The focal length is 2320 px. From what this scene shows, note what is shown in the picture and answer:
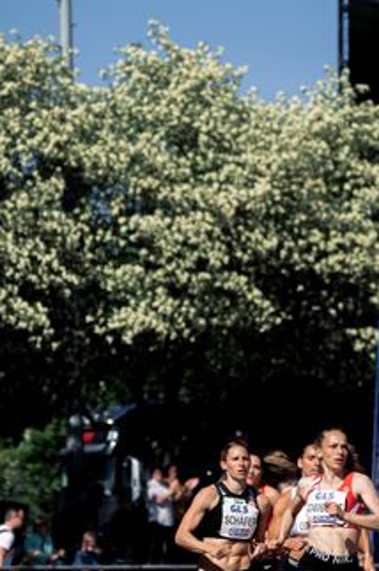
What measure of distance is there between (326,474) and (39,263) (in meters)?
26.1

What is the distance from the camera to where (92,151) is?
43722 mm

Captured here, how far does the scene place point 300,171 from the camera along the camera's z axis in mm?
45239

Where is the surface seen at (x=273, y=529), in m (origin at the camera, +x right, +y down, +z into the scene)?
(0.72, 2.08, 19.88)

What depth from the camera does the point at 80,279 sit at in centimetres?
4317

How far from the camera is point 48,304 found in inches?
1722

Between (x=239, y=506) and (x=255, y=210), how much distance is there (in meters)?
27.6

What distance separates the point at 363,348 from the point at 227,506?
28333mm

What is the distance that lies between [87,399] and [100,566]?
19.0 meters

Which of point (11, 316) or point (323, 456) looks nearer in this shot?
point (323, 456)

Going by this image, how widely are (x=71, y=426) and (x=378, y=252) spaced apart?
22.7ft

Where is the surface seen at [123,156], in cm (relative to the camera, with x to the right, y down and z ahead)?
(-125, -241, 4371)

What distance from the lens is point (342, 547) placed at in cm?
1690

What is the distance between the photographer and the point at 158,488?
36.2 m

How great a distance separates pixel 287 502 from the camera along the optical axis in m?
19.3

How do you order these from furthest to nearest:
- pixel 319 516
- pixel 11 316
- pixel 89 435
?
pixel 89 435
pixel 11 316
pixel 319 516

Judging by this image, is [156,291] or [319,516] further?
[156,291]

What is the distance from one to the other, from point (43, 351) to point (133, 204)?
11.5ft

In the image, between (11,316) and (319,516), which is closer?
(319,516)

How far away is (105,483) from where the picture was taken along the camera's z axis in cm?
4343

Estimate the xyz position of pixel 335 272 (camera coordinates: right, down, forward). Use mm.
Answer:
(2817, -256, 44752)

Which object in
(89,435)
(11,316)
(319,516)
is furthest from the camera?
(89,435)

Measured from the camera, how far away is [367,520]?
645 inches
